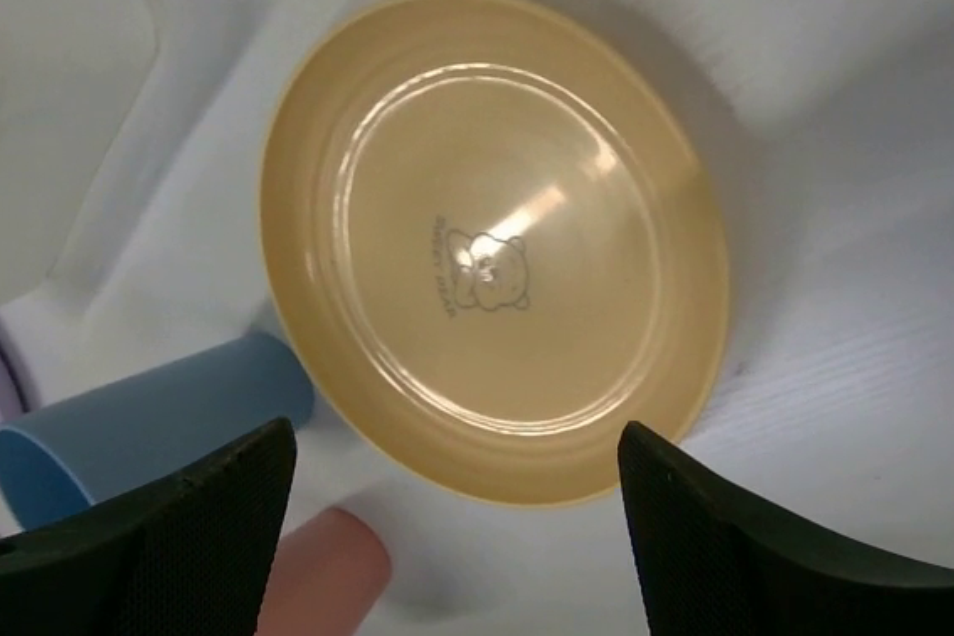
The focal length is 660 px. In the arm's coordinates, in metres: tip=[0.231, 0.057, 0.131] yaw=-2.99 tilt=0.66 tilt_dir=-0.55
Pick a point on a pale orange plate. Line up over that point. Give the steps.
Pale orange plate: pixel (493, 231)
Spot straight below the gripper: (631, 278)
Gap right in the image ≈ -0.056 m
Gap up in the image ≈ 0.009 m
Image right, in the arm's axes = (cos(yaw), sin(yaw)) = (cos(-2.99), sin(-2.99)) = (-0.989, -0.151)
Image up, in the arm's axes = (-sin(yaw), cos(yaw)) = (0.151, -0.989)
Move = gap right * image right + gap up * image up = -0.056 * (-0.989, -0.151) + 0.009 * (0.151, -0.989) = (0.057, 0.000) m
Target = tip + move = (0.231, 0.057) + (0.057, 0.000) = (0.288, 0.057) m
Length of the move = sqrt(0.057^2 + 0.000^2) = 0.057 m
Lined up before moving (within 0.02 m)? 0.057 >= 0.02, so no
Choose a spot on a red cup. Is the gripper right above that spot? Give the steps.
Red cup: pixel (328, 576)
Spot straight below the gripper: (631, 278)
Gap right in the image ≈ -0.132 m
Gap up in the image ≈ -0.178 m
Image right, in the arm's axes = (cos(yaw), sin(yaw)) = (cos(-2.99), sin(-2.99)) = (-0.989, -0.151)
Image up, in the arm's axes = (-sin(yaw), cos(yaw)) = (0.151, -0.989)
Move = gap right * image right + gap up * image up = -0.132 * (-0.989, -0.151) + (-0.178) * (0.151, -0.989) = (0.104, 0.196) m
Target = tip + move = (0.231, 0.057) + (0.104, 0.196) = (0.335, 0.253) m
Length of the move = sqrt(0.104^2 + 0.196^2) = 0.222 m
Lined up (within 0.02 m)? 0.222 >= 0.02, so no
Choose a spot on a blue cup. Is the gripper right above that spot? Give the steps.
Blue cup: pixel (105, 441)
Spot straight below the gripper: (631, 278)
Gap right in the image ≈ -0.173 m
Gap up in the image ≈ -0.067 m
Image right, in the arm's axes = (cos(yaw), sin(yaw)) = (cos(-2.99), sin(-2.99)) = (-0.989, -0.151)
Image up, in the arm's axes = (-sin(yaw), cos(yaw)) = (0.151, -0.989)
Move = gap right * image right + gap up * image up = -0.173 * (-0.989, -0.151) + (-0.067) * (0.151, -0.989) = (0.161, 0.092) m
Target = tip + move = (0.231, 0.057) + (0.161, 0.092) = (0.392, 0.149) m
Length of the move = sqrt(0.161^2 + 0.092^2) = 0.185 m
Lined up (within 0.02 m)? 0.185 >= 0.02, so no
